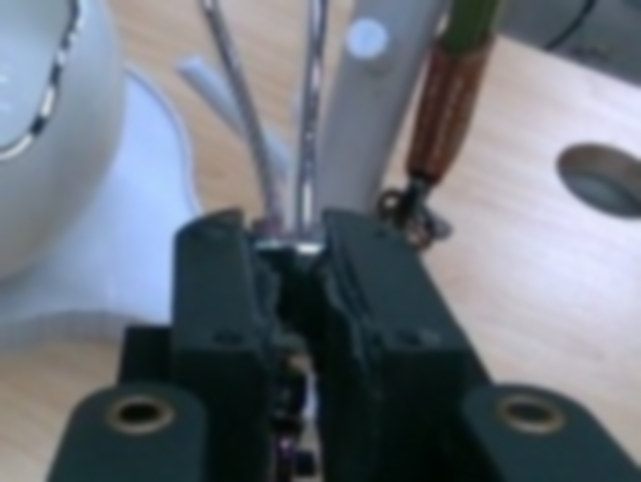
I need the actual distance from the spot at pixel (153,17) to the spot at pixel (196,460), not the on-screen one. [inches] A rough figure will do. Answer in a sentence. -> That's roughly 15in.
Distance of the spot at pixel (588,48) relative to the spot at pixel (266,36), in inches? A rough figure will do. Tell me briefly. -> approx 58in
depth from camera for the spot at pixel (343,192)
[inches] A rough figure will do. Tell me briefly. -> Roughly 9in from the viewpoint.
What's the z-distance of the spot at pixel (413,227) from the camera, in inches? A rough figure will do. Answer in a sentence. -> The camera is 9in from the spot at pixel (413,227).
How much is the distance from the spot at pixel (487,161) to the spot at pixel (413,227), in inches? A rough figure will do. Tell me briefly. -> 7in or so.
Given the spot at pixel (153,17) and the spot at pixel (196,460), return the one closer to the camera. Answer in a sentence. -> The spot at pixel (196,460) is in front.
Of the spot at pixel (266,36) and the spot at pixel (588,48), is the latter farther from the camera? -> Yes
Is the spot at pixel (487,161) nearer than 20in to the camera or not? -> Yes
